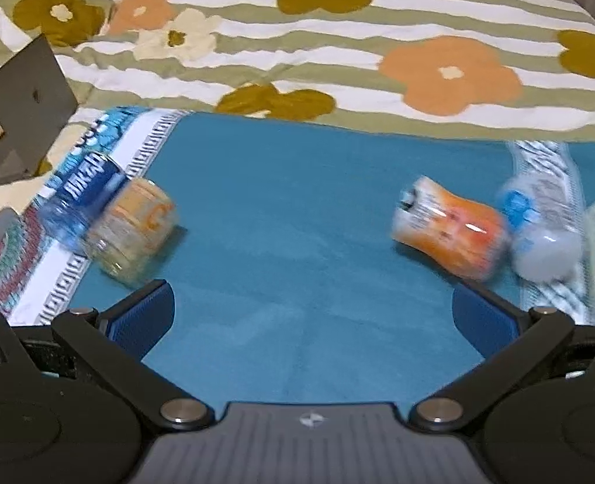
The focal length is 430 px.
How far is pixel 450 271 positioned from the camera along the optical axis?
330 millimetres

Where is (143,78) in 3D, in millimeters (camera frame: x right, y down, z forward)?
(-364, -372, 923)

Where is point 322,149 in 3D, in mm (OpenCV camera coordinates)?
(27, -97, 454)

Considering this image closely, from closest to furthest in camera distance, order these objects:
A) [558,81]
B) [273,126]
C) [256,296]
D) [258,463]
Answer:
[258,463] < [256,296] < [273,126] < [558,81]

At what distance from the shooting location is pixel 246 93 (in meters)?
0.85

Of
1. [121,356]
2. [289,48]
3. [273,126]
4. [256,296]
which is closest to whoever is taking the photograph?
[121,356]

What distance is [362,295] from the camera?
35.0 centimetres

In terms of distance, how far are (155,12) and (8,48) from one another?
0.47 meters

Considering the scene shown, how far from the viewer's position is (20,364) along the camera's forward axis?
0.07 m

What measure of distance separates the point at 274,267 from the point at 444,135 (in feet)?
1.55

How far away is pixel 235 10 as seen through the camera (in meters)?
1.05

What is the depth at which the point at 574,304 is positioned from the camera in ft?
1.02

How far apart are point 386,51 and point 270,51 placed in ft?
0.86

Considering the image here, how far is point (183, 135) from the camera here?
1.621 ft

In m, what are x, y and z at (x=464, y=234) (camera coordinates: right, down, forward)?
(0.123, -0.003, 0.306)

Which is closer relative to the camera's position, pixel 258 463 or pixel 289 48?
pixel 258 463

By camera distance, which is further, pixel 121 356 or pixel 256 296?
pixel 256 296

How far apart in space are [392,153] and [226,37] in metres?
0.75

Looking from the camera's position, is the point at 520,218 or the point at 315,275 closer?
the point at 520,218

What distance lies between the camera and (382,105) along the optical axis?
768mm

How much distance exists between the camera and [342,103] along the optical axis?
30.82 inches

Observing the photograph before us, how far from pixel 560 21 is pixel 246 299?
3.583 feet

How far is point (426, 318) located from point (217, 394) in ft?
0.56
